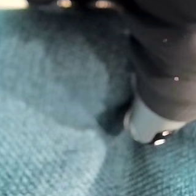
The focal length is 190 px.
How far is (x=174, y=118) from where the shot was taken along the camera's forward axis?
64 millimetres

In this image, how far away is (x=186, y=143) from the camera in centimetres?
9.1

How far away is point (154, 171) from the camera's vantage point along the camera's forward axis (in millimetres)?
91

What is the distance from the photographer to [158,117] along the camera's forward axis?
7.1cm

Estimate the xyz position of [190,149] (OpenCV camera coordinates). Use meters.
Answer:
(0.044, 0.025, 0.091)

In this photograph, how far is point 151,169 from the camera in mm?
91

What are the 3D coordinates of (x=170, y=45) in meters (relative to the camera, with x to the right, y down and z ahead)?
(0.020, -0.015, 0.052)

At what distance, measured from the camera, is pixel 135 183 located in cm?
9.1

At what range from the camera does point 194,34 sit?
0.161 ft

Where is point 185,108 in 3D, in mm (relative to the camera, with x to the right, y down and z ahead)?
(27, 3, 58)

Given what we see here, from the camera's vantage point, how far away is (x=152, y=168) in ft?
0.299

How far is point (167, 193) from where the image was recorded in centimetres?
8.8
